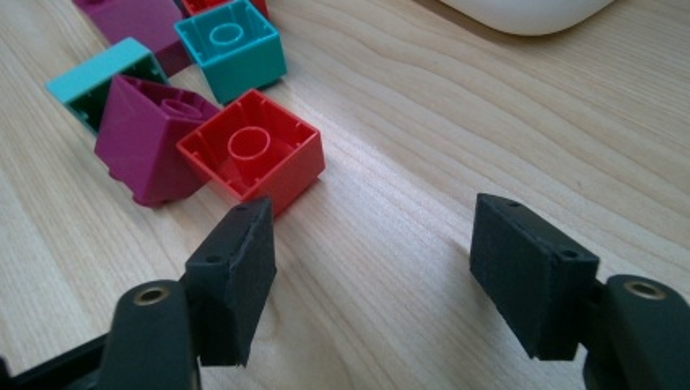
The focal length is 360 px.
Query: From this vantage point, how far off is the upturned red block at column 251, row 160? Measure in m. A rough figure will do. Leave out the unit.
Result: 0.09
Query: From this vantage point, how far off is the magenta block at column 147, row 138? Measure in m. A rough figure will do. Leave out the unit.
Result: 0.10
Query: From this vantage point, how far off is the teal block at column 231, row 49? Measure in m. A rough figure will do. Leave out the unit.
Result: 0.14
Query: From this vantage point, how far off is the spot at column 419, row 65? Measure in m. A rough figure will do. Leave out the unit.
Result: 0.15
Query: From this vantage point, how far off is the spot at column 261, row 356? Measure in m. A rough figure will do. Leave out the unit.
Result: 0.10
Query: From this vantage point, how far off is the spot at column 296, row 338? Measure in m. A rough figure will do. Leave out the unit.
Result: 0.10
